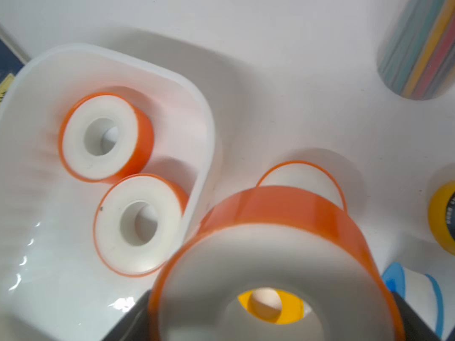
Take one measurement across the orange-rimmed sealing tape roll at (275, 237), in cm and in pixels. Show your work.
Actual span ≈ 6.6 cm
Edge pixels: (151, 292), (389, 292)
Apparent span = 389 − 151 = 238 px
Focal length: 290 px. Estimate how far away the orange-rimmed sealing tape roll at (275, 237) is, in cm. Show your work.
Depth = focal length × actual span / apparent span = 290 × 6.6 / 238 = 8.0 cm
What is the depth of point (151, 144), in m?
0.247
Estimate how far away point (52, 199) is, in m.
0.253
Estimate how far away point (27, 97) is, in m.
0.214
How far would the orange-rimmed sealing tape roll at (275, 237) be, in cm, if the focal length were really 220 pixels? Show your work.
Depth = focal length × actual span / apparent span = 220 × 6.6 / 238 = 6.1 cm
